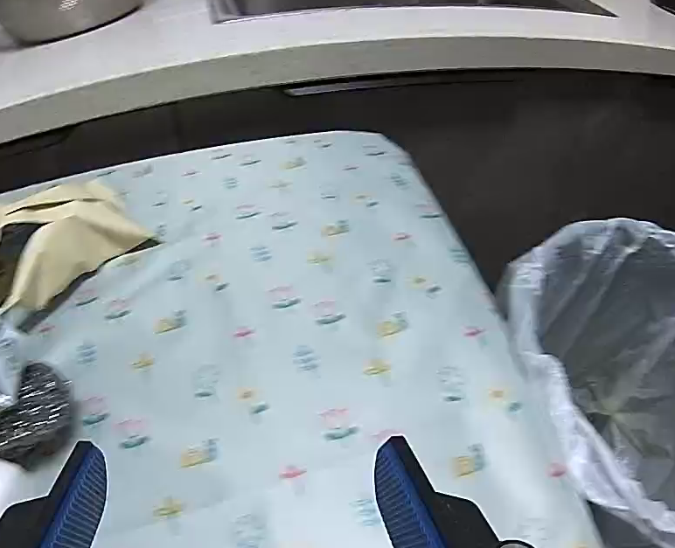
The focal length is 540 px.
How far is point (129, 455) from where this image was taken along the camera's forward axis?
0.262 metres

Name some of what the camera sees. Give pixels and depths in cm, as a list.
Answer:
- dark scrubber (37,421): 23.5 cm
- floral-cloth table (308,273): 36.3 cm
- beige bag (63,238): 34.0 cm
- lined bin (666,378): 44.3 cm

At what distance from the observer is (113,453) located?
263 millimetres

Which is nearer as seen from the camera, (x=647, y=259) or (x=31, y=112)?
(x=647, y=259)

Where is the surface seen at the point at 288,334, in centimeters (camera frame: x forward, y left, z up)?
(32.3, 2.9, -3.6)

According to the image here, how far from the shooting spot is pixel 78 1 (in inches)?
22.80

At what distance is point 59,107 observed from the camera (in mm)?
479

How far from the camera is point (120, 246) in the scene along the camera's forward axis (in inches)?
14.90

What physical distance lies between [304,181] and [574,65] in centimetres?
39.7

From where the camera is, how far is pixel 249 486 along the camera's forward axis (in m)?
0.251

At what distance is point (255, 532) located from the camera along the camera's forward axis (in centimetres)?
23.3

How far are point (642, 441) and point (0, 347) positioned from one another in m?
0.568

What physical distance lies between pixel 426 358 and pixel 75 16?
614 mm

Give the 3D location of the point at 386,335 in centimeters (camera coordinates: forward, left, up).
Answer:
(32.3, -3.0, -3.6)

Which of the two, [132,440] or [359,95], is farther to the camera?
[359,95]

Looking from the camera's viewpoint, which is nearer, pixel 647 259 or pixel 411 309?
pixel 411 309

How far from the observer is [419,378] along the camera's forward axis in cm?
29.9

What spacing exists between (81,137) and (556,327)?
1.635 feet
